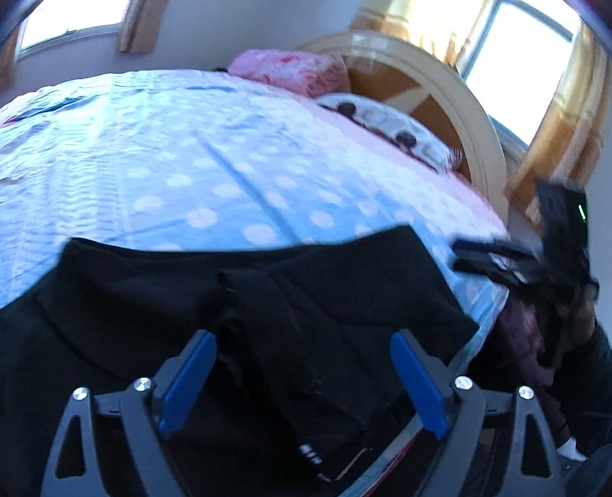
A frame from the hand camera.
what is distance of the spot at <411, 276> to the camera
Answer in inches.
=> 9.7
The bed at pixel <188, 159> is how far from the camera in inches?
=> 11.3
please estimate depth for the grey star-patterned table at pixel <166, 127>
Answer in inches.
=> not found
